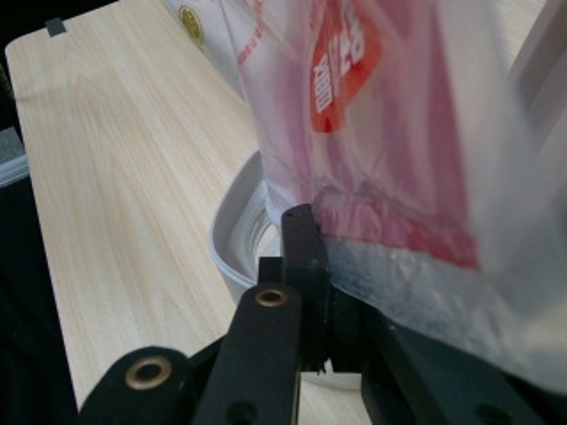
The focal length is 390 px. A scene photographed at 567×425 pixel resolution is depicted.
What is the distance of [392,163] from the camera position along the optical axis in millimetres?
69

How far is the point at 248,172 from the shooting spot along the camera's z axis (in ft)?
0.515

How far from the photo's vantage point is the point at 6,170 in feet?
4.086

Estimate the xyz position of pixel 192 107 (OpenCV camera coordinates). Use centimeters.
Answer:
(-8.4, -9.7, 35.5)

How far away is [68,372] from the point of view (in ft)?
1.028

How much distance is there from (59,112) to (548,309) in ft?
1.406

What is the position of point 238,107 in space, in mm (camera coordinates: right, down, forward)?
(-41, -95, 345)

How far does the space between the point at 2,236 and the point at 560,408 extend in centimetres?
45.4

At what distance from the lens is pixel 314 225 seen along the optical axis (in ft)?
0.324

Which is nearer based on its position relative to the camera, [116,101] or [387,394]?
[387,394]

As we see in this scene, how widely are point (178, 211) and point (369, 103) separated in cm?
23.1

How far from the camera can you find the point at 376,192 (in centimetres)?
7.5

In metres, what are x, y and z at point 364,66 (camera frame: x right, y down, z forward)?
(0.015, -0.026, 0.069)

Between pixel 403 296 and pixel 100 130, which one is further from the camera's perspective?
pixel 100 130

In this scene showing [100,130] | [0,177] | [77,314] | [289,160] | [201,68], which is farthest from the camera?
[0,177]

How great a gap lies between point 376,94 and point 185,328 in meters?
0.197

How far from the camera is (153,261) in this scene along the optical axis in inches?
10.16

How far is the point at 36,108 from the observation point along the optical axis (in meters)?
0.386

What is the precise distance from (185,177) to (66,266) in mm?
104

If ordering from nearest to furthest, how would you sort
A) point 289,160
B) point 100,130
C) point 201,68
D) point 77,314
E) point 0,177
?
point 289,160, point 77,314, point 100,130, point 201,68, point 0,177

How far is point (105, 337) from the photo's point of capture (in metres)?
0.230

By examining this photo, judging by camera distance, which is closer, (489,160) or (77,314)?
(489,160)

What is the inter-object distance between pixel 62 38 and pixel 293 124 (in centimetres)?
49.3
